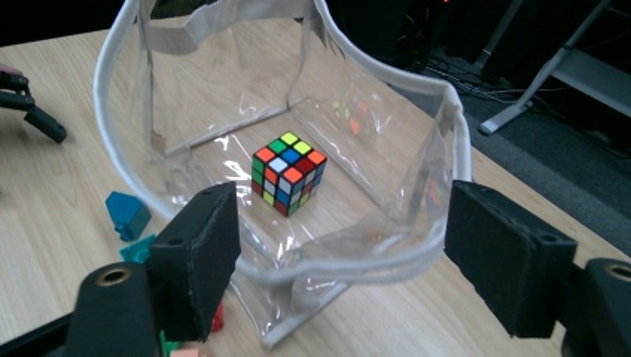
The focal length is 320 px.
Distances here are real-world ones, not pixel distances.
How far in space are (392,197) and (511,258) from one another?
33.0cm

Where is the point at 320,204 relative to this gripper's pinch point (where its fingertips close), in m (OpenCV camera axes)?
(-0.002, 0.023, 0.260)

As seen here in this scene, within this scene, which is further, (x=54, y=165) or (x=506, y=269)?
(x=54, y=165)

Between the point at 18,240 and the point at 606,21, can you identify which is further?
the point at 606,21

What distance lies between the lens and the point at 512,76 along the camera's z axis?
193.0 centimetres

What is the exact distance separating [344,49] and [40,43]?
49.5 centimetres

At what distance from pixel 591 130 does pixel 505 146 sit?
2.090 feet

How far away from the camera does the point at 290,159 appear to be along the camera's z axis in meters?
0.329

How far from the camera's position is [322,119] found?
461 mm

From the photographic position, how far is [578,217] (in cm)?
136.0

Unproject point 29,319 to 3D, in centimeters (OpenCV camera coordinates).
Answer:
(-22.4, 11.0, 25.3)

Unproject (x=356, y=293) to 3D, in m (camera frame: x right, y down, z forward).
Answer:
(0.040, 0.111, 0.313)

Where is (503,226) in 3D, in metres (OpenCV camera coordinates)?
(0.044, 0.011, 0.074)

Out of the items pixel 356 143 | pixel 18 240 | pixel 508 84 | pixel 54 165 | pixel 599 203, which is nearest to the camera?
pixel 18 240

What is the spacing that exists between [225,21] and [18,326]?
0.301 meters

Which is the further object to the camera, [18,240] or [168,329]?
[18,240]

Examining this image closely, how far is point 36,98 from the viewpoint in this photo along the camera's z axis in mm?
398

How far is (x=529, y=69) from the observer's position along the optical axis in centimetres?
183.7

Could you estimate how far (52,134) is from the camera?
13.73 inches

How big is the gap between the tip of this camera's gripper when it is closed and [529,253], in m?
0.059

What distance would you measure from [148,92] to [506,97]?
2.055 m

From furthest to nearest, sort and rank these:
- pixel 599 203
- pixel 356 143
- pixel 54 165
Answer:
1. pixel 599 203
2. pixel 356 143
3. pixel 54 165

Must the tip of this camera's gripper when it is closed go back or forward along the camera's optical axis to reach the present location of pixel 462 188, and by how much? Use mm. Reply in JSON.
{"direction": "back", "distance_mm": 20}

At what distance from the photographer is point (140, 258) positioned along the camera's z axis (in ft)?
0.915

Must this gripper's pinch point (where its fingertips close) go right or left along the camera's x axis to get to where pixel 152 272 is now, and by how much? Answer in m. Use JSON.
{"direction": "left", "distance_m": 0.042}

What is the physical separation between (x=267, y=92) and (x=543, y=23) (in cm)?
187.3

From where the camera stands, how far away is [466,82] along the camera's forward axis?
6.204ft
